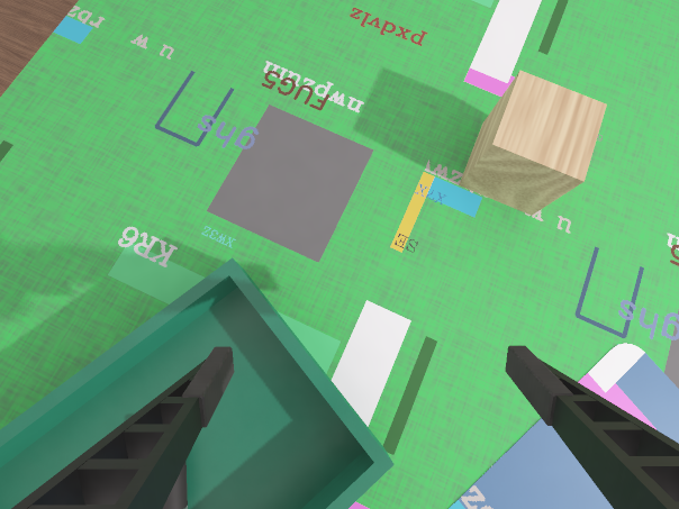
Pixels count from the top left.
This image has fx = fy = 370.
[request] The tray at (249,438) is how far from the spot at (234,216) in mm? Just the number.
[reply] 118
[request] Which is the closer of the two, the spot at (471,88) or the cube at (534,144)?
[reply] cube at (534,144)
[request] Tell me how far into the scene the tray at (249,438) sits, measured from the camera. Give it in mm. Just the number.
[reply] 183
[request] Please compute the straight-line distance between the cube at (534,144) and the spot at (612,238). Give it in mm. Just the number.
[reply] 89
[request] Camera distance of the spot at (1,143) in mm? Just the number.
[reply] 220
